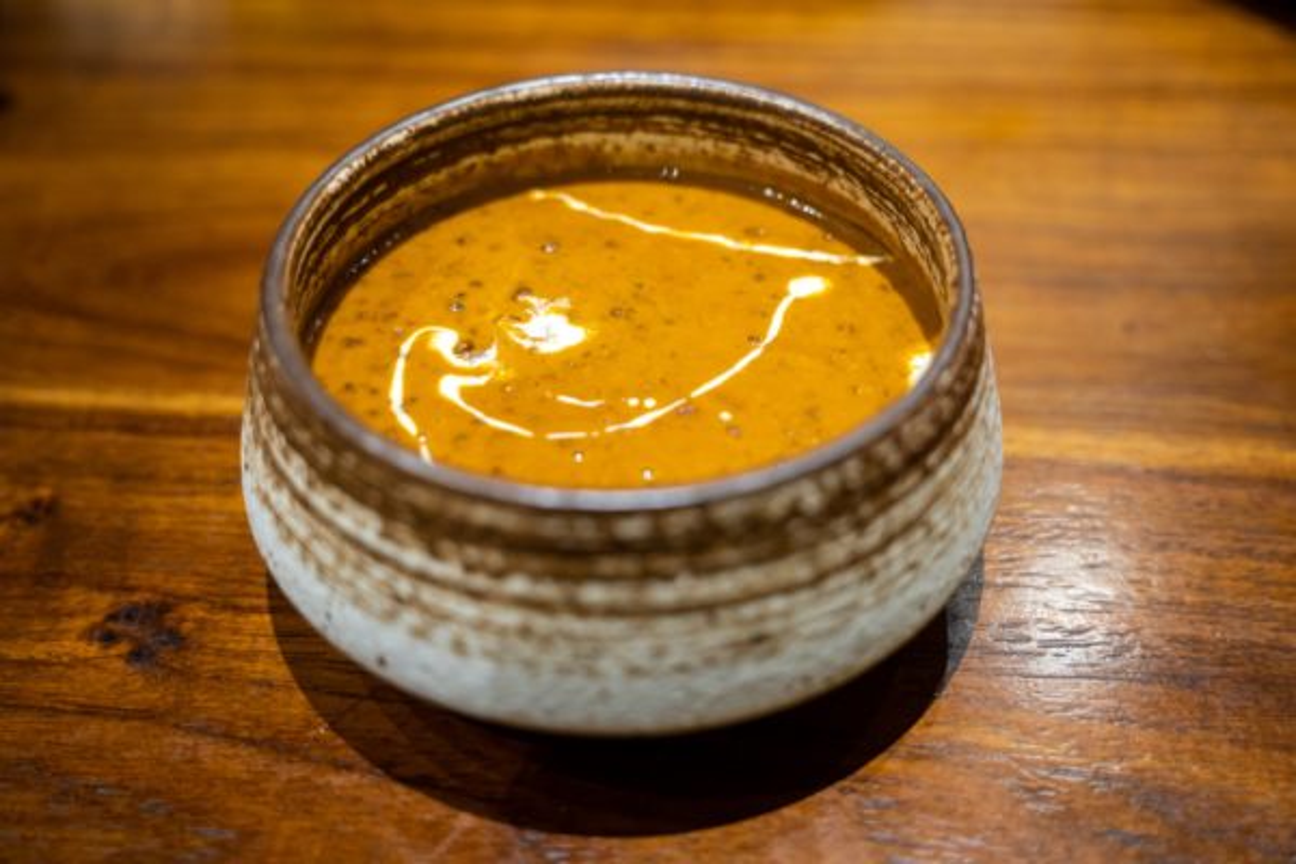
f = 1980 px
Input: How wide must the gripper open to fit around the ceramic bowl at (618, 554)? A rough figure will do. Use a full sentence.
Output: To fit around the ceramic bowl at (618, 554), the fingers should spread 14 cm.
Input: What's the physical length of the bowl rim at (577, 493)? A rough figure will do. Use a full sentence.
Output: The longest side of the bowl rim at (577, 493) is approximately 13 cm.
